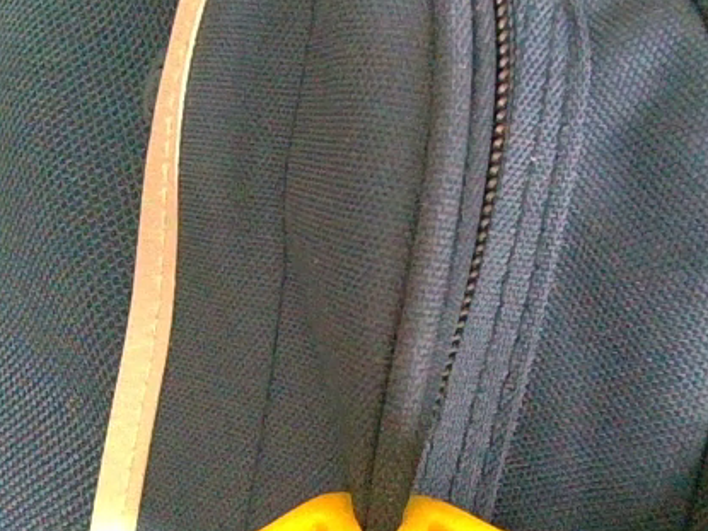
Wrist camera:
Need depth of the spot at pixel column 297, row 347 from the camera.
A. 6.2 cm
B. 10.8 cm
B
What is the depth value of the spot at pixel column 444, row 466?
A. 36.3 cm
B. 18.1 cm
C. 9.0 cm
C
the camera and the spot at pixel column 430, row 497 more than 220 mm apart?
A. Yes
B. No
B
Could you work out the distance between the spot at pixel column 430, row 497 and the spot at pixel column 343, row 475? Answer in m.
0.018 m.
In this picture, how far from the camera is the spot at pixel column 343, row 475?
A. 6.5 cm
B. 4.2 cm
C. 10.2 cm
C
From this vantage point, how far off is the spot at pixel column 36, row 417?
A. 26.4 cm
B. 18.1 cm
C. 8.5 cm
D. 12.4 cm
D
